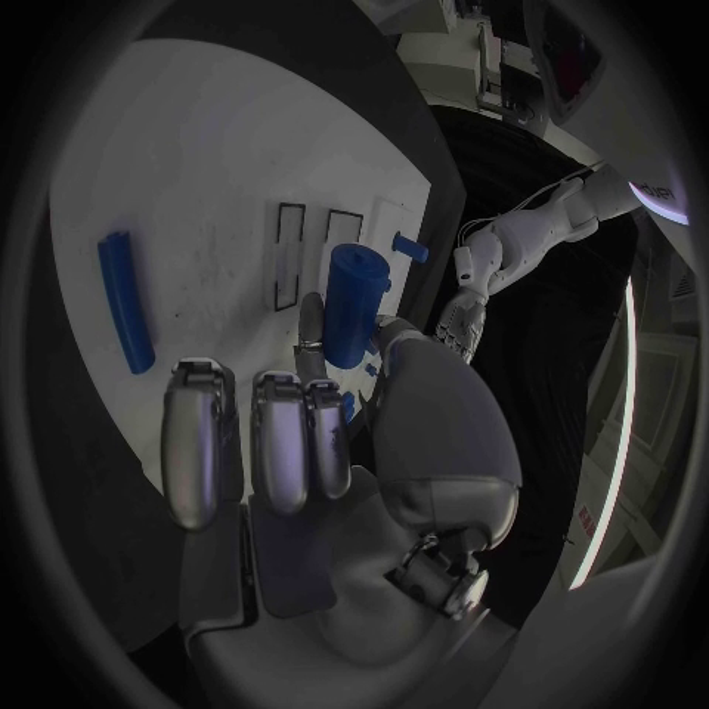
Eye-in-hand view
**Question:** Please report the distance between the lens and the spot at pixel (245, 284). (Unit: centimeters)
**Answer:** Around 11.3 cm

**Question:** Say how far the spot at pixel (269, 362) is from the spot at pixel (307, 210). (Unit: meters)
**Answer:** Around 0.100 m

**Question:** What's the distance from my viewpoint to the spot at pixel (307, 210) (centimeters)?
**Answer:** Around 11.3 cm

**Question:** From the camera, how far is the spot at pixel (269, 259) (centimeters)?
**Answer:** Around 11.7 cm

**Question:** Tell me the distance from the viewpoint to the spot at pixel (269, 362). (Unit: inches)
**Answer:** Around 6.2 in

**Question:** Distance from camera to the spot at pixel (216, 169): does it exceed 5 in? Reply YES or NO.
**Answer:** NO

